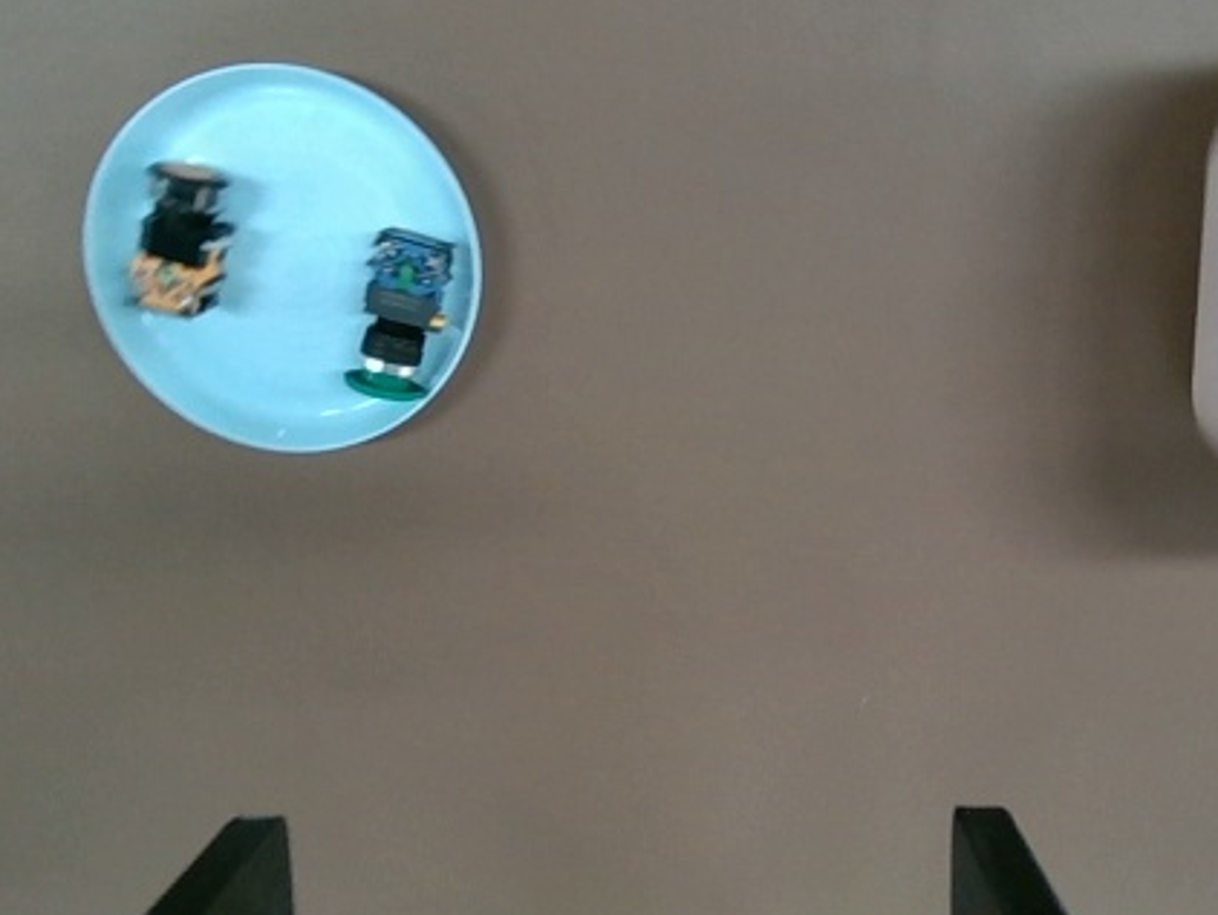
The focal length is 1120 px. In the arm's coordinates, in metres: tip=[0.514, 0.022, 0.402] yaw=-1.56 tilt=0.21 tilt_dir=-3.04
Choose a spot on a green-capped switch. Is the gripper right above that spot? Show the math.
Green-capped switch: pixel (402, 307)
Spot straight below the gripper: (661, 297)
Offset right in the picture ≈ -0.121 m
Offset up in the picture ≈ 0.004 m
Picture right, in the arm's axes = (cos(yaw), sin(yaw)) = (cos(-1.56), sin(-1.56)) = (0.011, -1.000)
Picture up, in the arm's axes = (-sin(yaw), cos(yaw)) = (1.000, 0.011)
Move = offset right × picture right + offset up × picture up = -0.121 × (0.011, -1.000) + 0.004 × (1.000, 0.011) = (0.003, 0.121) m
New position = tip + move = (0.514, 0.022) + (0.003, 0.121) = (0.517, 0.143) m
Length of the move = √(0.003² + 0.121²) = 0.121 m
Lined up (within 0.02 m)? 0.121 ≥ 0.02, so no
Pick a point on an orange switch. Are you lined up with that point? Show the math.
Orange switch: pixel (186, 243)
Spot straight below the gripper: (661, 297)
Offset right in the picture ≈ -0.219 m
Offset up in the picture ≈ 0.036 m
Picture right, in the arm's axes = (cos(yaw), sin(yaw)) = (cos(-1.56), sin(-1.56)) = (0.011, -1.000)
Picture up, in the arm's axes = (-sin(yaw), cos(yaw)) = (1.000, 0.011)
Move = offset right × picture right + offset up × picture up = -0.219 × (0.011, -1.000) + 0.036 × (1.000, 0.011) = (0.034, 0.219) m
New position = tip + move = (0.514, 0.022) + (0.034, 0.219) = (0.548, 0.241) m
Length of the move = √(0.034² + 0.219²) = 0.222 m
Lined up (within 0.02 m)? 0.222 ≥ 0.02, so no
